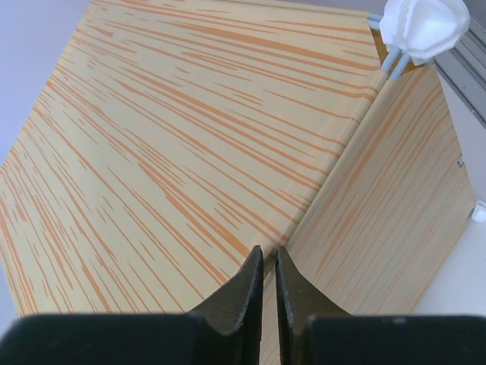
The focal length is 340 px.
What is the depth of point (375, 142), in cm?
16.0
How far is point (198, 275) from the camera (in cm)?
17.7
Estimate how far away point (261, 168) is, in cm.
17.2
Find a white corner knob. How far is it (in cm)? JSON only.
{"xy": [423, 24], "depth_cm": 13.3}
